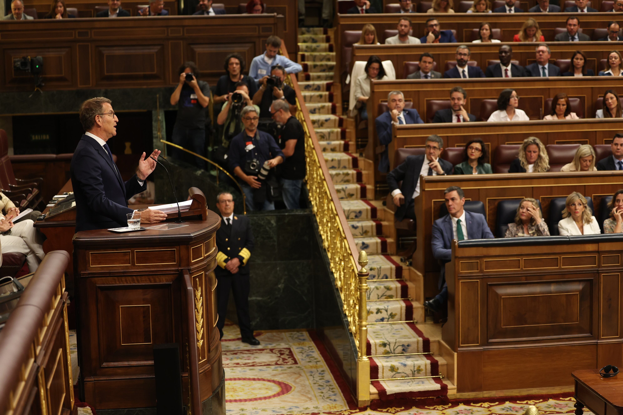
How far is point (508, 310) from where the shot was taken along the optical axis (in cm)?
870

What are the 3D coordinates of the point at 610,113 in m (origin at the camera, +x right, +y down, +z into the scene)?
(2.70, -0.85, 12.59)

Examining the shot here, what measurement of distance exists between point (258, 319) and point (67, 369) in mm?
7077

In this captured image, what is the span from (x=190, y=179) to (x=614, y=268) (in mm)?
4908

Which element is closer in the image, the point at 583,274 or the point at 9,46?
the point at 583,274

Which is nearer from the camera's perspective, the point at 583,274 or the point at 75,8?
the point at 583,274

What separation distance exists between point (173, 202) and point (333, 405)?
198 inches

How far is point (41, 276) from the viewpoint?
405 centimetres

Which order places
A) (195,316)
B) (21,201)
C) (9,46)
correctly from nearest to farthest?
1. (195,316)
2. (21,201)
3. (9,46)

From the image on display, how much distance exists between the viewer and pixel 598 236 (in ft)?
29.0

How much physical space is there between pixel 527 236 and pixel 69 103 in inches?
264

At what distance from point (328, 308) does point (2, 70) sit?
18.1 feet

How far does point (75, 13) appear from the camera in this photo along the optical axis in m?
17.0

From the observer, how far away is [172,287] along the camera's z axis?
222 inches

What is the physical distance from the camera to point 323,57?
1687cm

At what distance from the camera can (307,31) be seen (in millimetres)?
18281

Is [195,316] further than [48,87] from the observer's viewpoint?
No

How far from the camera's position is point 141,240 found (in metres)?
5.52

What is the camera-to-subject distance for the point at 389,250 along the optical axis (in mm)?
11070

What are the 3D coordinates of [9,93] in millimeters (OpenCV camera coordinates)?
(-3129, -1179, 14453)

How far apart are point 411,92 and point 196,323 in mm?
7162

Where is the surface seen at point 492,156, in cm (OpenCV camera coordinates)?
(147, -41, 1130)

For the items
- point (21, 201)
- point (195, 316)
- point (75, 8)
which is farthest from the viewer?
point (75, 8)
